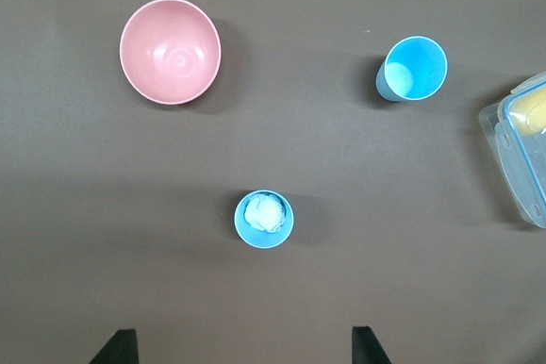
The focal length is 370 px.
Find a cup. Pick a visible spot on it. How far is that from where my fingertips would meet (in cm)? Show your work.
Where the fingertips would meet: at (246, 332), depth ~ 16.4 cm
Cup: at (413, 70), depth ~ 50.1 cm
Ahead = object depth - fingertip depth = 50.1 - 16.4 = 33.7 cm
Right of the fingertips ~ 20.9 cm
Down from the fingertips ~ -23.9 cm
Straight-line distance = sqrt(ahead**2 + right**2 + down**2) = sqrt(33.7**2 + 20.9**2 + (-23.9)**2) = 46.3 cm
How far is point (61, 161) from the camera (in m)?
0.55
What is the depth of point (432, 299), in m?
0.56
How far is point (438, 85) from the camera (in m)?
0.44
